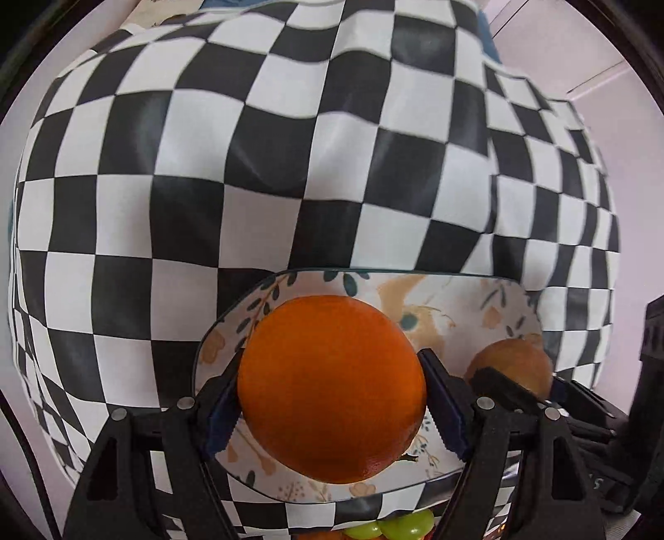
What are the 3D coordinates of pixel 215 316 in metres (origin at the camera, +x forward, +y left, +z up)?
(0.133, 0.067, -0.020)

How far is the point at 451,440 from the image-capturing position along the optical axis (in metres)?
0.070

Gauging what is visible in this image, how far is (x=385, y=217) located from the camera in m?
0.143

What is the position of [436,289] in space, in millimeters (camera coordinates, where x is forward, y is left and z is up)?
(160, -69, -5)

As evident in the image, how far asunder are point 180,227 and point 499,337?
0.234m

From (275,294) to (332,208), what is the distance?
5.5cm

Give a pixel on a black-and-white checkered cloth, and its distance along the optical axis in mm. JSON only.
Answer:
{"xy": [289, 146], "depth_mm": 114}

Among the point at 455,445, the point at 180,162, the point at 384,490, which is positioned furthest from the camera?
the point at 384,490

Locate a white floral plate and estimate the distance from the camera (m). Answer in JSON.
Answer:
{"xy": [452, 299], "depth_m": 0.164}

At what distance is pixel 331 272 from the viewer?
0.466ft

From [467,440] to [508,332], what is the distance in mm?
155

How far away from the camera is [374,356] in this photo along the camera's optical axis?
3.32 inches

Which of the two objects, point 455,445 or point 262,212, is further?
point 262,212

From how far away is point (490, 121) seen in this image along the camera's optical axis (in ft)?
0.496

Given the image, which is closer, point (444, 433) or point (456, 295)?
point (444, 433)

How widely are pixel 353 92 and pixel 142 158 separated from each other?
119mm

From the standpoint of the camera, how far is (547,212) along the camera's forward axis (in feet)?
0.516

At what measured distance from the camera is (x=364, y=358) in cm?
8.3

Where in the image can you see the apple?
(513, 363)

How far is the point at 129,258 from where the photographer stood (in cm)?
10.6
